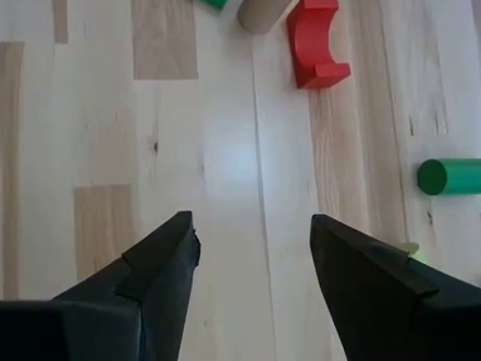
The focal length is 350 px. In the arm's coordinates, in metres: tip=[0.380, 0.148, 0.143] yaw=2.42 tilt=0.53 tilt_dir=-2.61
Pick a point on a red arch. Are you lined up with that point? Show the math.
Red arch: at (317, 40)
Where the gripper would land: (199, 222)
Gap right in the picture ≈ 0.089 m
Gap up in the picture ≈ 0.140 m
Picture right, in the arm's axes = (cos(yaw), sin(yaw)) = (cos(2.42), sin(2.42)) = (-0.751, 0.661)
Picture up, in the arm's axes = (-sin(yaw), cos(yaw)) = (-0.661, -0.751)
Move = gap right × picture right + gap up × picture up = 0.089 × (-0.751, 0.661) + 0.140 × (-0.661, -0.751) = (-0.159, -0.046) m
New position = tip + move = (0.380, 0.148) + (-0.159, -0.046) = (0.221, 0.102) m
Distance to move = √((-0.159)² + (-0.046)²) = 0.166 m
Lined up (within 0.02 m)? 0.166 ≥ 0.02, so no
